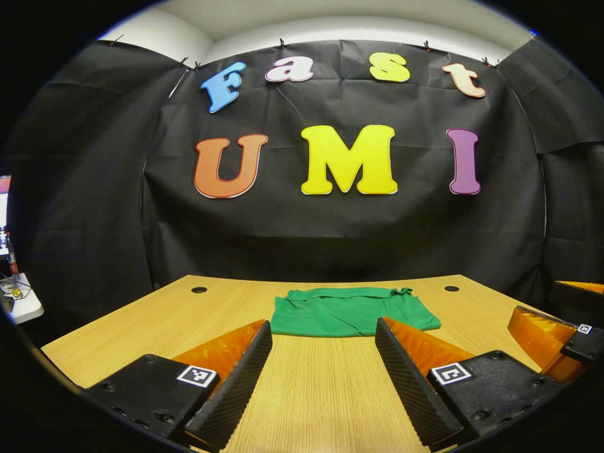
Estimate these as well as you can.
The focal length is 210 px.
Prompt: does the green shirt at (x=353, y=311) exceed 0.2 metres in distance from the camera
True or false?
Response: true

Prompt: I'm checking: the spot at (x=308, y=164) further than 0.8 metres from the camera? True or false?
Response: false

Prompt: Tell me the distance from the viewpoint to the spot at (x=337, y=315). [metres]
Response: 0.401 metres.

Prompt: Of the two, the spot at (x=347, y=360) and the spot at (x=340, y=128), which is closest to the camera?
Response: The spot at (x=347, y=360) is closest.

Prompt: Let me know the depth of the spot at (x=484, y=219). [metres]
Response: Depth: 0.538 metres.

